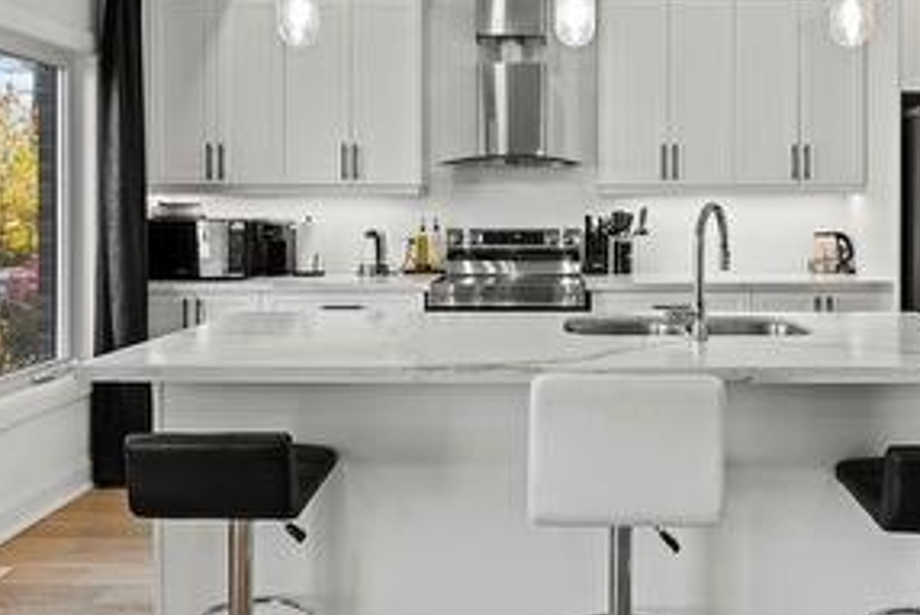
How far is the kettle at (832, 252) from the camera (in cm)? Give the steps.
Edges: (810, 252), (856, 252)
Actual size ≈ 24.9 cm
Apparent size = 856 - 810 = 46 px
Focal length ≈ 950 px
Distance from the camera = focal length * actual size / apparent size = 950 * 24.9 / 46 = 514.2 cm
